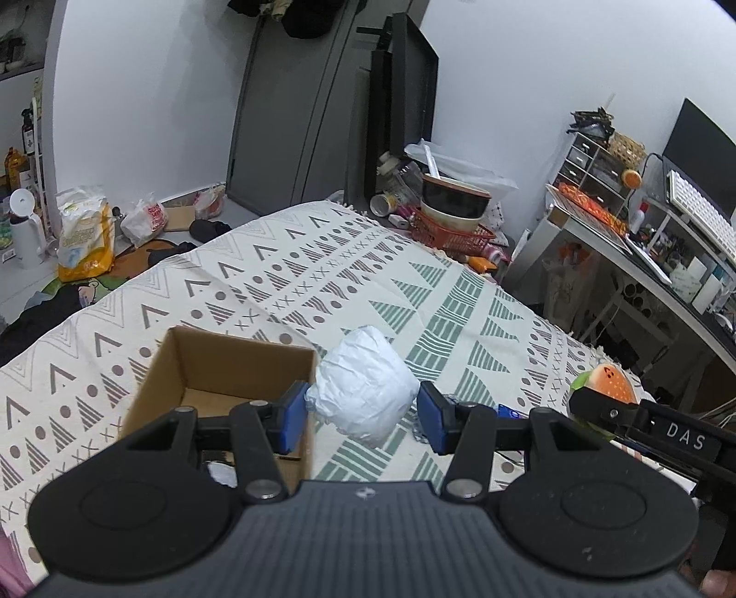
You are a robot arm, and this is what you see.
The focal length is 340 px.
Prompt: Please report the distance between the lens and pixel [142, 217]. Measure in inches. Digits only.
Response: 42.9

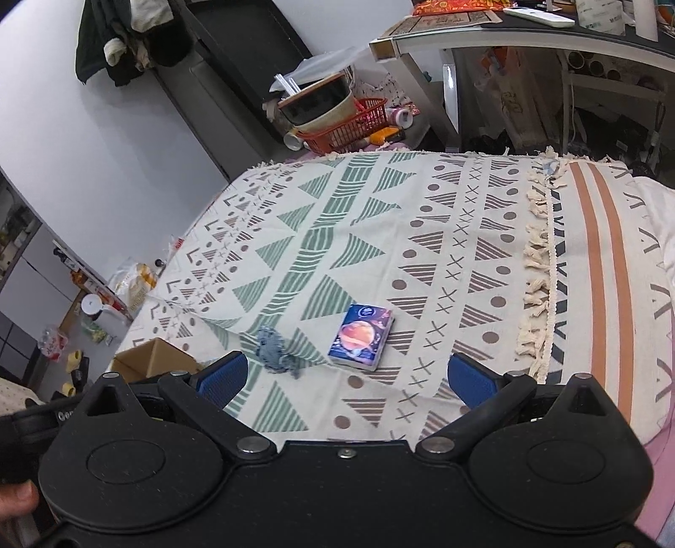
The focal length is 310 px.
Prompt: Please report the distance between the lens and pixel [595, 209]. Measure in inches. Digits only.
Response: 11.7

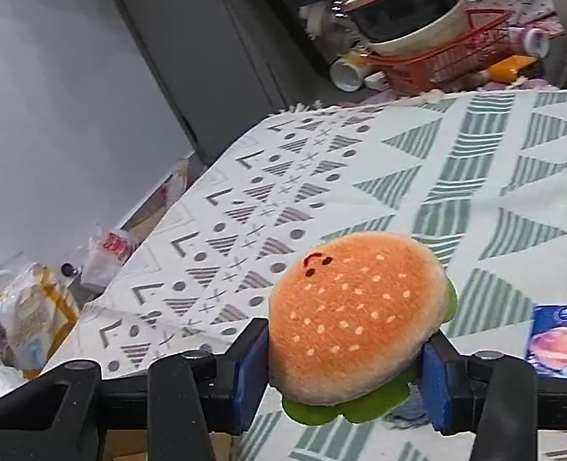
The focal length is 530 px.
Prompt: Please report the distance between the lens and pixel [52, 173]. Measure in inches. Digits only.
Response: 57.9

